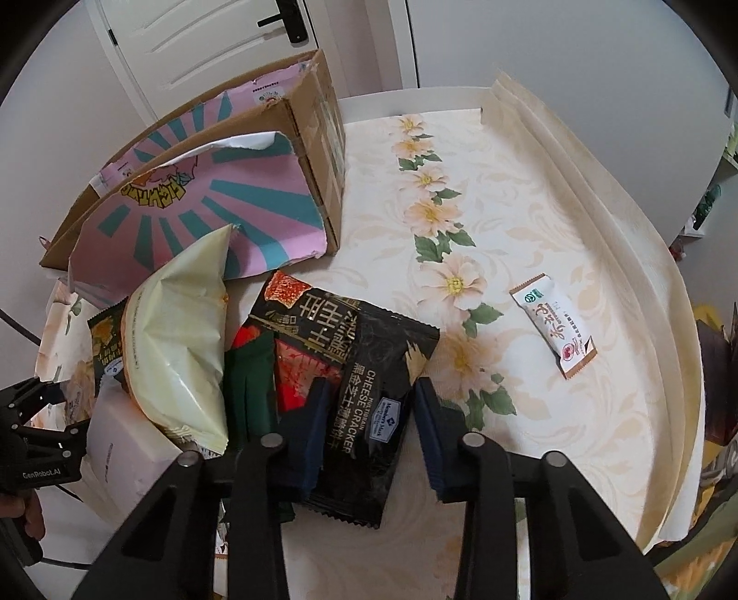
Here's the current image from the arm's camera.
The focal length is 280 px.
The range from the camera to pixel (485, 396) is 11.8 cm.
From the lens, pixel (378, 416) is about 10.8 cm away.
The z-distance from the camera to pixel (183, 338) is 11.1 cm.
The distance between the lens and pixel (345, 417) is 10.7 cm.
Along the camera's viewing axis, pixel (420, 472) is 10.7 cm out.
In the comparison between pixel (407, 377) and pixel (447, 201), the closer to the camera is pixel (407, 377).
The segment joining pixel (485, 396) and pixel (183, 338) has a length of 14.2 cm.
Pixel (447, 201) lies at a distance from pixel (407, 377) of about 12.9 cm.
